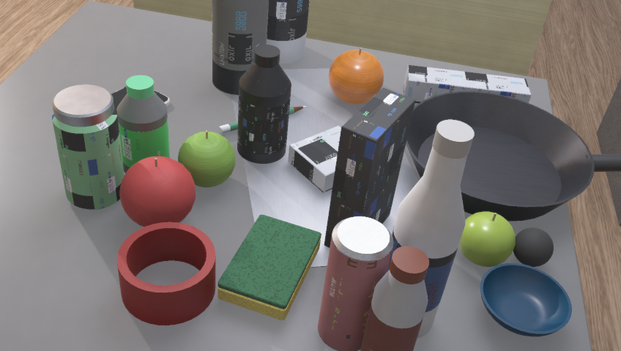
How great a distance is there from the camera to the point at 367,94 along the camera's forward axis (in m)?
0.941

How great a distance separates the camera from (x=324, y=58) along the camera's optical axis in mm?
1073

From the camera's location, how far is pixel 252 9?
888 mm

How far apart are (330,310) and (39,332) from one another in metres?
0.272

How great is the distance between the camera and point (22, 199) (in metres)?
0.765

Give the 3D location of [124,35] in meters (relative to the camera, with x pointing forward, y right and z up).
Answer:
(1.071, -0.293, 0.221)

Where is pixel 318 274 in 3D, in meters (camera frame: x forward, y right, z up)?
(0.718, 0.008, -0.105)

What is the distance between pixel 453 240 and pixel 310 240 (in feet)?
0.607

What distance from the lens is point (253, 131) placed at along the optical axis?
82.1 cm

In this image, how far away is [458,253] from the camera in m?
0.762

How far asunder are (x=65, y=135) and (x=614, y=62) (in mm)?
2584

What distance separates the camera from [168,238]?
0.693 m

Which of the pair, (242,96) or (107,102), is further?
(242,96)

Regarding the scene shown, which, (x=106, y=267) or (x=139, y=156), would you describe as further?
(x=139, y=156)

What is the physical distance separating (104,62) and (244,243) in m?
0.447

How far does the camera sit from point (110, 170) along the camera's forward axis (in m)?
0.735

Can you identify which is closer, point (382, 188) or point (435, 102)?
point (382, 188)
